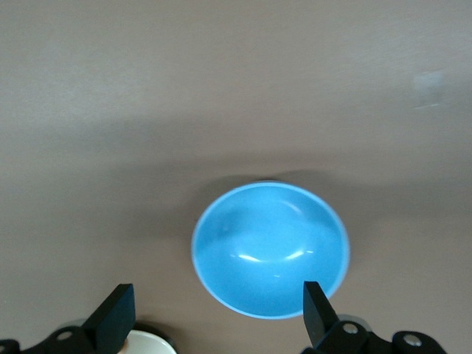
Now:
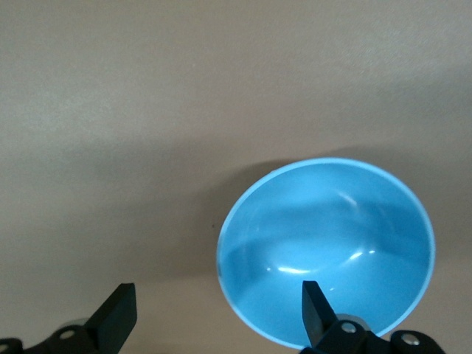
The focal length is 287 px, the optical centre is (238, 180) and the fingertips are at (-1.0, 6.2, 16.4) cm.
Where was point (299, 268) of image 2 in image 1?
[256, 257]
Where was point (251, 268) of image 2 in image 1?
[220, 253]
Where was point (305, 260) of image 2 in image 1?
[261, 252]
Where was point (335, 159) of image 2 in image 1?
[289, 186]
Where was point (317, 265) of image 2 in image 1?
[268, 257]
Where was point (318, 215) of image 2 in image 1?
[274, 219]
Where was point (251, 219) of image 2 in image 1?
[224, 215]
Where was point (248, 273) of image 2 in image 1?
[217, 257]
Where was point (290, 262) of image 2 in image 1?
[250, 252]
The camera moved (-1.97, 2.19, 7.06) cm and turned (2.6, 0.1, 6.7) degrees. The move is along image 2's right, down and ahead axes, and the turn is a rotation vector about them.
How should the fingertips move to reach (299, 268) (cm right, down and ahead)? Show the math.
Same point in image 1: (256, 257)
Lens distortion: small
With the camera's turn undone = (256, 257) rotated by (-2.6, -0.1, -6.7) degrees = (265, 268)
Parallax in x = 265 - 299 = -34 px
Pixels from centre = 265 - 238 = 27 px
Depth = (focal length * move right - pixels from centre * move ahead) / parallax = (287 * (-1.97) - 27 * 7.06) / (-34) = (-565.39 - 190.62) / (-34) = -756.01 / (-34) = 22.2 cm
Right of the camera = (x - centre x) * depth / focal length = (299 - 238) * 22.2 / 287 = 4.7 cm
Down from the camera = (y - centre y) * depth / focal length = (268 - 180) * 22.2 / 287 = 6.8 cm
From the fingertips = (right, down, depth) - fingertips = (4.7, 6.8, 22.2) - (-1.0, 6.2, 16.4) = (5.7, 0.6, 5.8) cm
Is that point where the fingertips would close? no
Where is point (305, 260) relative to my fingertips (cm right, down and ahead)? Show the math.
Same point in image 1: (261, 252)
Lens distortion: small
With the camera's turn undone = (261, 252) rotated by (-2.6, -0.1, -6.7) degrees = (270, 263)
Parallax in x = 270 - 305 = -35 px
Pixels from centre = 270 - 238 = 32 px
Depth = (focal length * move right - pixels from centre * move ahead) / parallax = (287 * (-1.97) - 32 * 7.06) / (-35) = (-565.39 - 225.92) / (-35) = -791.31 / (-35) = 22.6 cm
Right of the camera = (x - centre x) * depth / focal length = (305 - 238) * 22.6 / 287 = 5.3 cm
Down from the camera = (y - centre y) * depth / focal length = (260 - 180) * 22.6 / 287 = 6.3 cm
From the fingertips = (right, down, depth) - fingertips = (5.3, 6.3, 22.6) - (-1.0, 6.2, 16.4) = (6.3, 0.1, 6.2) cm
Is that point where the fingertips would close? no
